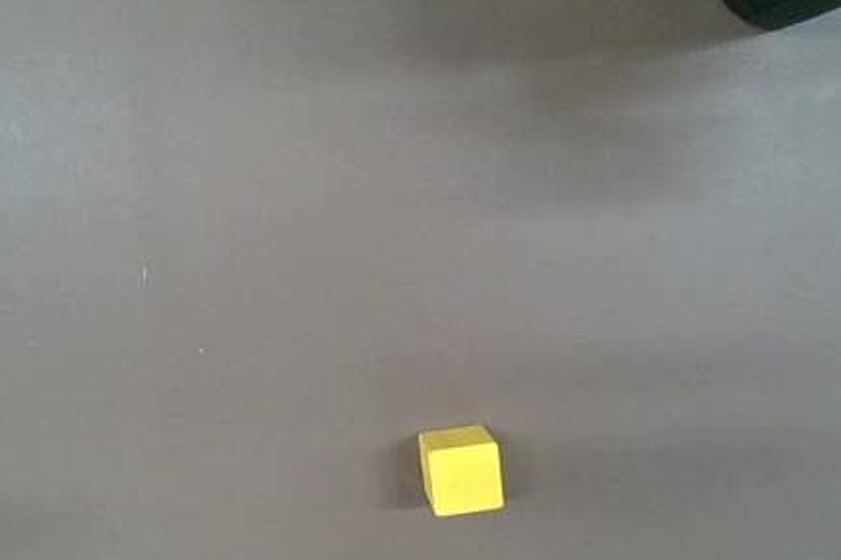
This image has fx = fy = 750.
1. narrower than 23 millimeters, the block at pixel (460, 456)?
No
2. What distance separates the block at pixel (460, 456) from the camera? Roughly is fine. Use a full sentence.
From the viewpoint of this photo, the block at pixel (460, 456) is 0.52 meters away.
